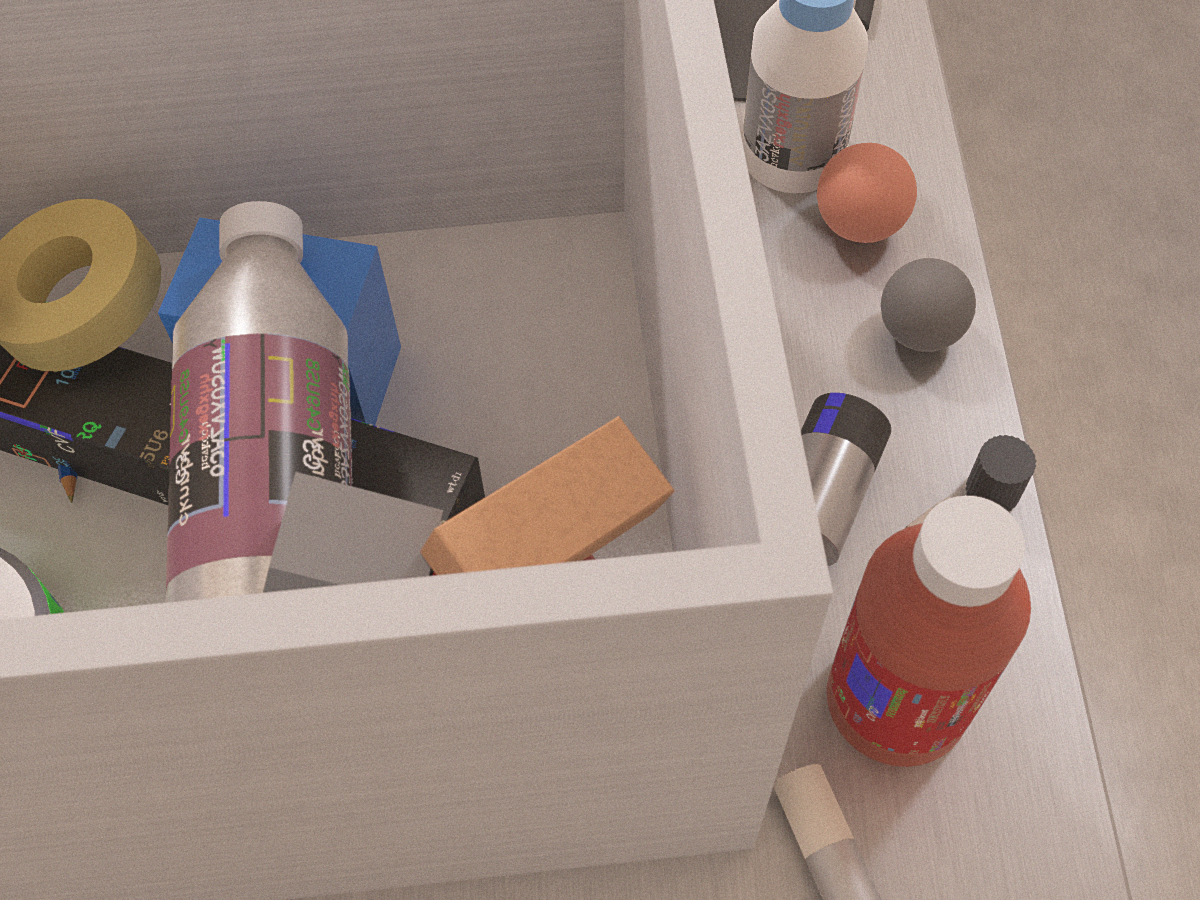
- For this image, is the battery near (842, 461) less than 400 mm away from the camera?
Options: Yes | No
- No
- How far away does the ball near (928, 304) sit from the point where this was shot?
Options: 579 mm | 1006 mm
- 579 mm
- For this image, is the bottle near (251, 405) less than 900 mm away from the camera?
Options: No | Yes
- Yes
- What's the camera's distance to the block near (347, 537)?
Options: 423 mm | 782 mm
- 423 mm
